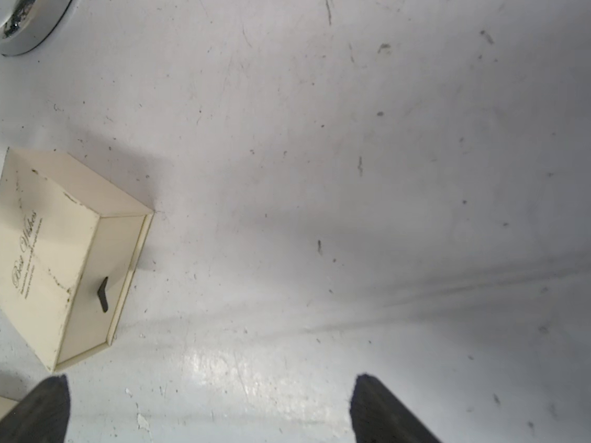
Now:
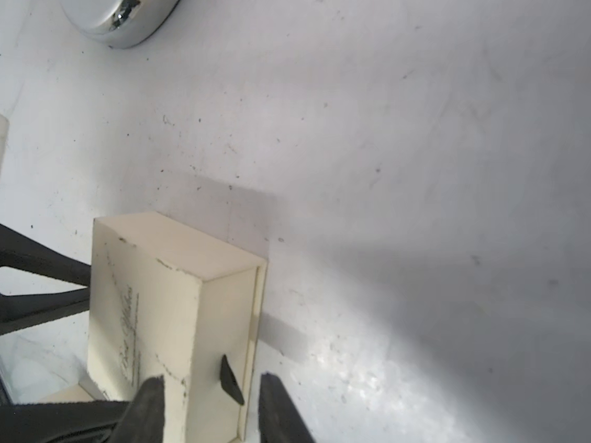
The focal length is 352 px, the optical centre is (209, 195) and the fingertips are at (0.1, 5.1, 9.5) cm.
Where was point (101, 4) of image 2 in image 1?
out of view
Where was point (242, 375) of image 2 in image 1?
[118, 295]
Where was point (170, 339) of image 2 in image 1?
[64, 257]
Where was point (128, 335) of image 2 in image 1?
[25, 252]
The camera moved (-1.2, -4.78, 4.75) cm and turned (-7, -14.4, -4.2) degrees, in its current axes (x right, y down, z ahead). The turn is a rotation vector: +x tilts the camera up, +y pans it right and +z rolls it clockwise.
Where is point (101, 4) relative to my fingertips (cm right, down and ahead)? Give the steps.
Same point in image 1: out of view, so can't triangulate
Depth ~ 18.5 cm
Right of the camera ~ -5.6 cm
Down from the camera ~ -9.3 cm
From the fingertips = (right, down, depth) - fingertips = (-5.6, -9.3, 18.5) - (0.1, 5.1, 9.5) = (-5.7, -14.4, 9.0) cm
Between the fingers? no
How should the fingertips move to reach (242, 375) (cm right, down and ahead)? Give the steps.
Same point in image 1: (118, 295)
Lens distortion: small
Corrected for the turn = (118, 295) rotated by (7, 14.4, 4.2) degrees = (204, 244)
Parallax in y = 244 - 375 = -131 px
Pixels from centre = 244 - 195 = 49 px
Depth = (focal length * move down - pixels from centre * move ahead) / parallax = (352 * (-4.78) - 49 * 4.75) / (-131) = (-1682.56 - 232.75) / (-131) = -1915.31 / (-131) = 14.6 cm
Right of the camera ~ 1.4 cm
Down from the camera ~ 7.0 cm
From the fingertips = (right, down, depth) - fingertips = (1.4, 7.0, 14.6) - (0.1, 5.1, 9.5) = (1.3, 1.9, 5.1) cm
Between the fingers? no
